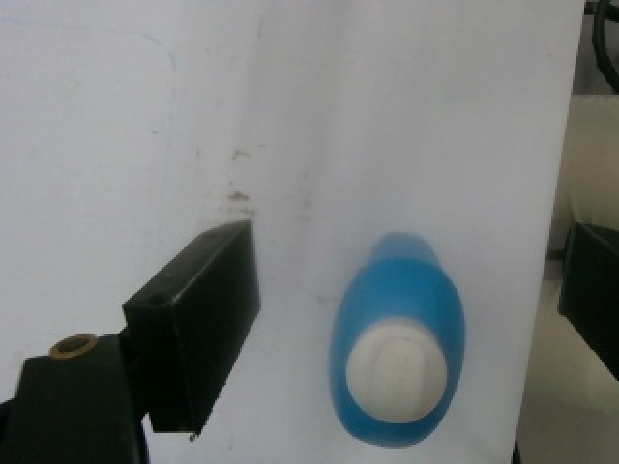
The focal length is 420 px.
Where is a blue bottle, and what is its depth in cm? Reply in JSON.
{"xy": [399, 339], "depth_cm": 12.8}
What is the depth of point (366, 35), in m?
0.313
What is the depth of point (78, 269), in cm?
33.9
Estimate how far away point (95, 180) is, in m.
0.334
